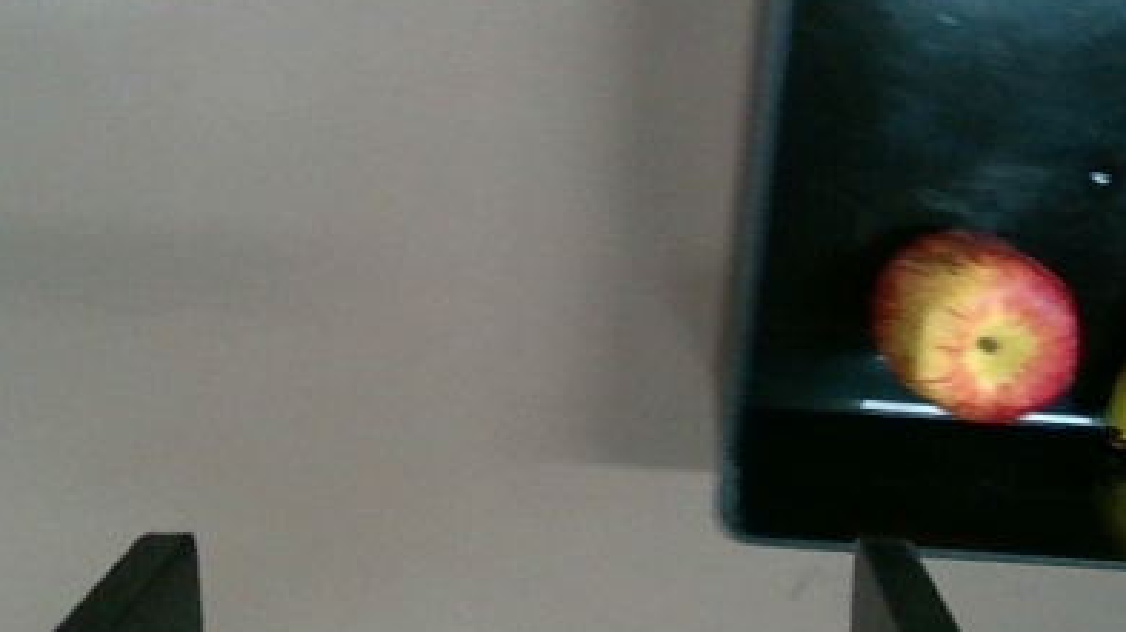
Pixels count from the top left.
- If a crop mistakenly cut the apple out of the photo, which half was removed, left or right?
- right
- Which half of the photo should I crop off to remove the apple, right or left?
- right
